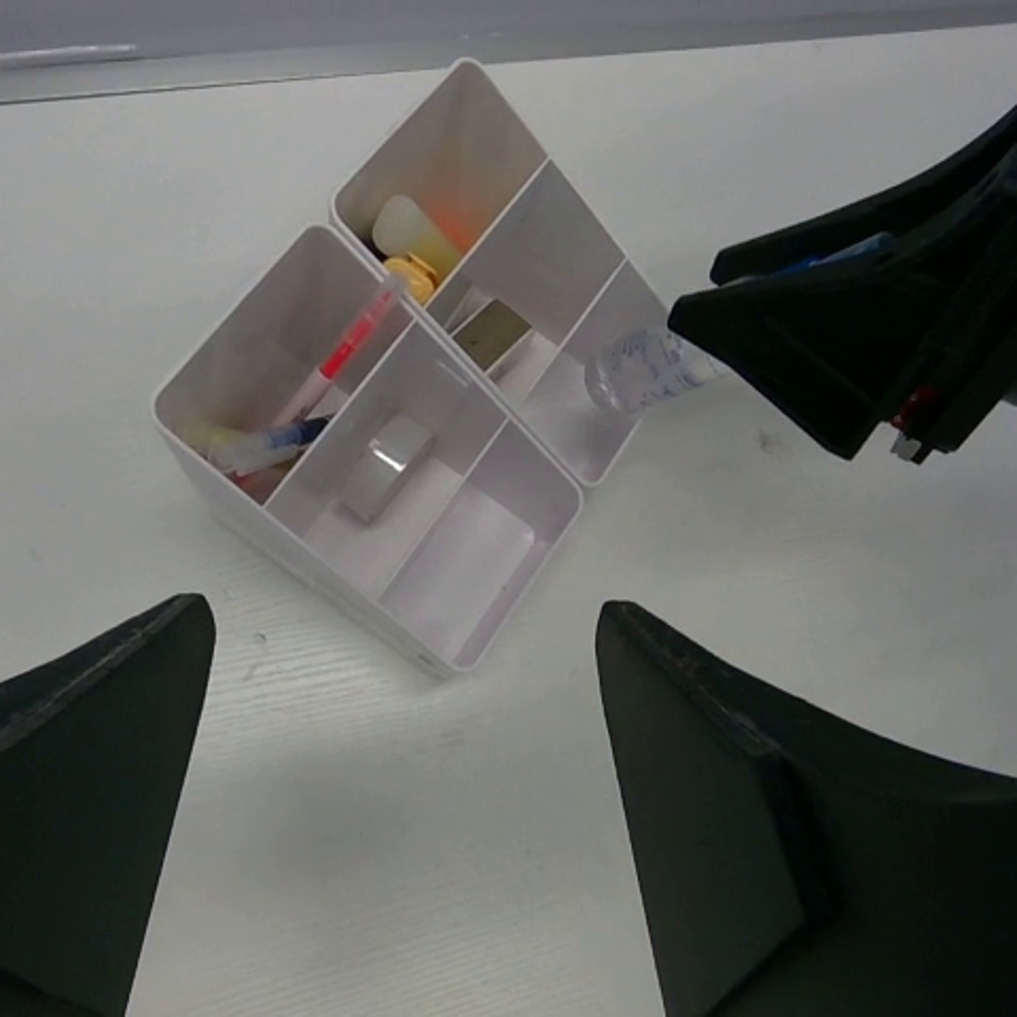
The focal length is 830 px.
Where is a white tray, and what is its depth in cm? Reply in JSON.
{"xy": [439, 571], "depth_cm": 40.6}
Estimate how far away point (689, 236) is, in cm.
47.5
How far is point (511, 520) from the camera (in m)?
0.416
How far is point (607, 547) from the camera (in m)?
0.423
